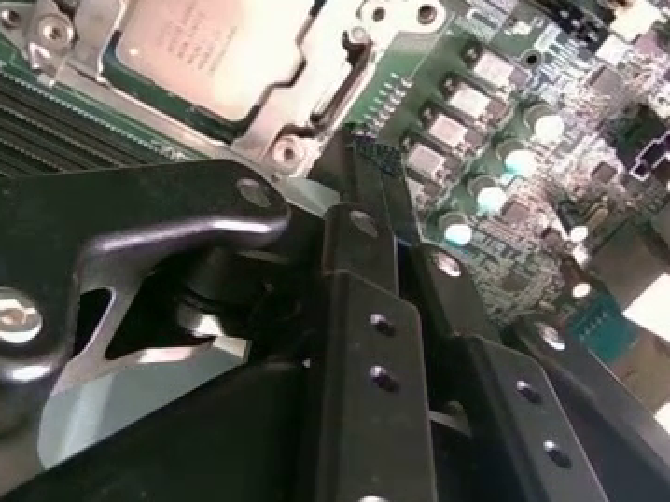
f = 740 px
The distance from the camera to pixel x=228, y=213 comes out to eleven centimetres.
Between pixel x=426, y=450 and pixel x=142, y=383, the lens is nearest to pixel x=426, y=450.
The distance from the camera to pixel x=616, y=206 minus the distance to pixel x=178, y=348 comes out to twelve centimetres.
The distance from the camera to pixel x=68, y=239 is nine centimetres.
The picture puts pixel x=17, y=362 at a depth of seven centimetres.
Measured point to point, pixel x=68, y=239 and pixel x=142, y=383 are fourteen centimetres apart.
Straight-line distance, pixel x=228, y=213 to pixel x=17, y=362: four centimetres.
